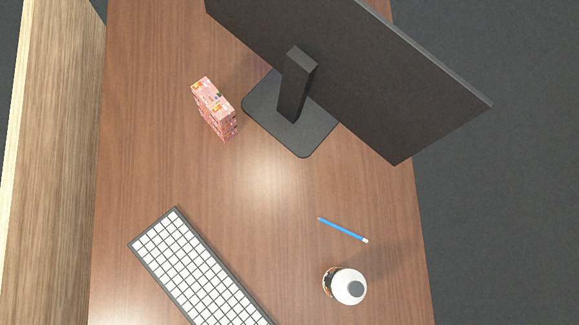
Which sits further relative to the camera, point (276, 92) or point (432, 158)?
point (432, 158)

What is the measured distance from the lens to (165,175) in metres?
0.865

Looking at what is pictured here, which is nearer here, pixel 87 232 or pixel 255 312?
pixel 255 312

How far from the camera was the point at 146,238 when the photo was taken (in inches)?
31.94

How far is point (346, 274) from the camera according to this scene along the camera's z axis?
0.730m

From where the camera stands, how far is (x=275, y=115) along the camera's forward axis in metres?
0.916

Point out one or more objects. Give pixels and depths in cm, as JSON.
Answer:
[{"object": "pen", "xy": [342, 229], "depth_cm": 86.7}, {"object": "bottle", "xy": [344, 285], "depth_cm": 71.2}, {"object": "monitor", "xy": [346, 77], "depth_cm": 63.5}, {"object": "box", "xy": [215, 109], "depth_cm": 74.7}]

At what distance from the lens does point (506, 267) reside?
1595 mm

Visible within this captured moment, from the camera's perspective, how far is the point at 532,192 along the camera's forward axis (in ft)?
5.548

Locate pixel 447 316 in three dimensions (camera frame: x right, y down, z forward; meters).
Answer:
(0.649, 0.636, 1.522)

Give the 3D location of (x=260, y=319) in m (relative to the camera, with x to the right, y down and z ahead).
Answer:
(-0.063, 0.339, 0.798)

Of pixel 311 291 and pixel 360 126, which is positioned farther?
pixel 311 291

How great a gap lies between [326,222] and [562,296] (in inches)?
54.10

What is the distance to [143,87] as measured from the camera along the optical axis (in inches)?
35.85

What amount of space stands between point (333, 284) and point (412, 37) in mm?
1486

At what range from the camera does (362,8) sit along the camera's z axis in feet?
1.579

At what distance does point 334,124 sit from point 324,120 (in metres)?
0.027

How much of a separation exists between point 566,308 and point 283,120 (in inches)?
60.99
